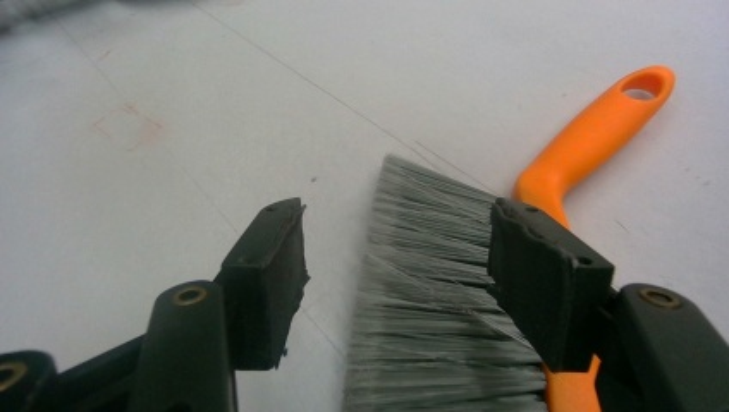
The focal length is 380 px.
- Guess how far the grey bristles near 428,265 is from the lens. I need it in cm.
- 15.6 cm.
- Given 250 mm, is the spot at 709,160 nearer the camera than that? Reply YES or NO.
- YES.
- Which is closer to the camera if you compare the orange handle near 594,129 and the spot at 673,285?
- The spot at 673,285.
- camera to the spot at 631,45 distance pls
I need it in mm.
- 221 mm.
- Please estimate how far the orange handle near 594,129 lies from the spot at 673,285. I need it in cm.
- 7.5 cm.
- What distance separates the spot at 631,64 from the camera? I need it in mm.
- 213 mm.
